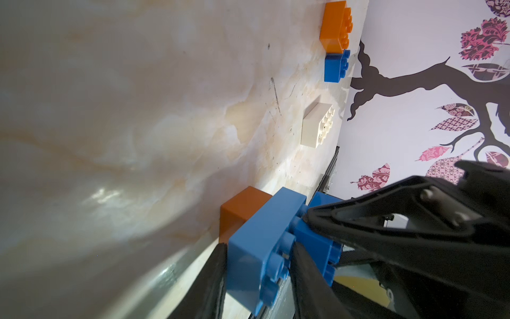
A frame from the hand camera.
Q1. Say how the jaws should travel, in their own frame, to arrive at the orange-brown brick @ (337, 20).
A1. right: 8.0 cm, then up: 11.8 cm, then forward: 15.2 cm

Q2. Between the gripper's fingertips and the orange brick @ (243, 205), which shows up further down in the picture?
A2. the gripper's fingertips

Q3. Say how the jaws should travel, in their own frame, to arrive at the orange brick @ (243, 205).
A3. left: 0.8 cm, then up: 1.6 cm, then forward: 1.7 cm

